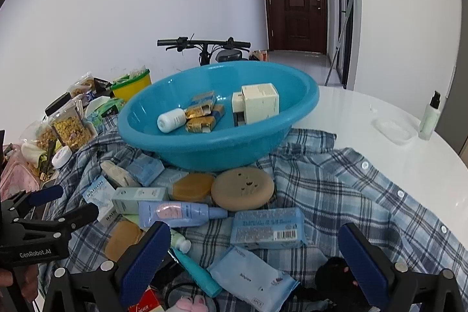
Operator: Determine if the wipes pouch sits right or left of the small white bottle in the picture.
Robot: right
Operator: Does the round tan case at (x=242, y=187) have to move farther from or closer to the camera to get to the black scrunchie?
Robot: closer
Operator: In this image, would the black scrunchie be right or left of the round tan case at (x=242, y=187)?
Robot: right
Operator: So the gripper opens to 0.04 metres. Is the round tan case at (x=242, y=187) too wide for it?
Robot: yes
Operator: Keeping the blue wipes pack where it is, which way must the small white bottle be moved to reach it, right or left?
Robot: right
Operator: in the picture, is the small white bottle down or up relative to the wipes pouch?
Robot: up
